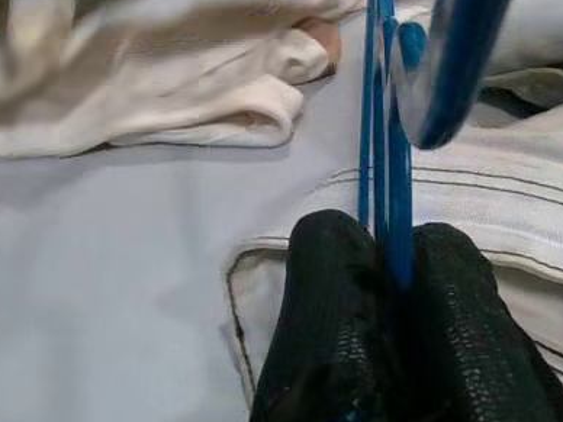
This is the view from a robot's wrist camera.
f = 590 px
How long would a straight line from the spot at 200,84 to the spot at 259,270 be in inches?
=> 5.0
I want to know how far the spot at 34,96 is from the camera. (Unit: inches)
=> 10.9
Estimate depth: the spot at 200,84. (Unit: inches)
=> 11.5
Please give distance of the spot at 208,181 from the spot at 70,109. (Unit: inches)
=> 3.0
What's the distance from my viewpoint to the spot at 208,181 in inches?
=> 10.5
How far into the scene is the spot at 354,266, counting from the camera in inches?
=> 3.0
